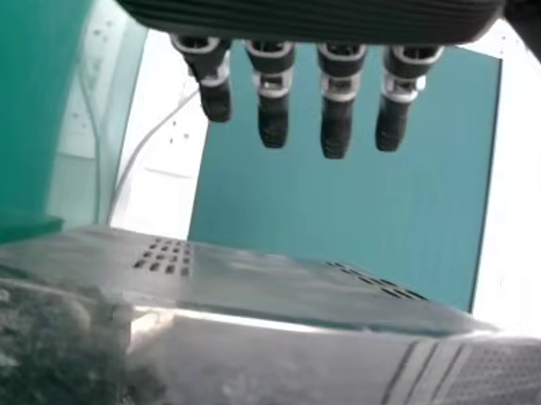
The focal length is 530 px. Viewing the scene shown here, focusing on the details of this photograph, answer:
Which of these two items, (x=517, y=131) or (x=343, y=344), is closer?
(x=343, y=344)

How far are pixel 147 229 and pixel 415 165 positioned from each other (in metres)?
0.308

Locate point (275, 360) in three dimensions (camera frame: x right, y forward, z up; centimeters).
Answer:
(0.1, 13.5, -4.1)

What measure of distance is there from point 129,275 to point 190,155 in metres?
0.260

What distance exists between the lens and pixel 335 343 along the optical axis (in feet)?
0.492

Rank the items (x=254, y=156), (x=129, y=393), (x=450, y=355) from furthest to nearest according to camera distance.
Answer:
(x=254, y=156) > (x=450, y=355) > (x=129, y=393)

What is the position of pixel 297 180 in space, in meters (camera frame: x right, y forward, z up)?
(0.027, 0.548, 0.023)

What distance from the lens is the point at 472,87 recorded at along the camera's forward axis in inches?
24.44

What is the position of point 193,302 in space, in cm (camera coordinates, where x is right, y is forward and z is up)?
(-2.4, 16.5, -3.1)

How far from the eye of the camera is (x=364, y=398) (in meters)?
0.125

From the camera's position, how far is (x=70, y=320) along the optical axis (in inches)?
5.15

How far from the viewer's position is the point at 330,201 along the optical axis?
554 millimetres

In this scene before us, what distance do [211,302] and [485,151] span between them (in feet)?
1.747

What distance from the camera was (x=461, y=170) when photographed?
23.62 inches

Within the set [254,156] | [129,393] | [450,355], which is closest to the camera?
[129,393]

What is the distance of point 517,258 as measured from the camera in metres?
0.585

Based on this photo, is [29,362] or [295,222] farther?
[295,222]

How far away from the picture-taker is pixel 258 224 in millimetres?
533

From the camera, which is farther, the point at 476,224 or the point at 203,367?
the point at 476,224

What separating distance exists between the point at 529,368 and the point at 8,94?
21.1cm

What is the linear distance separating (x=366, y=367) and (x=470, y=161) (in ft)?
1.707

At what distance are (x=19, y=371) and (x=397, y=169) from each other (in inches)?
20.27

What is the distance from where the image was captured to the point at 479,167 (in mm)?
607
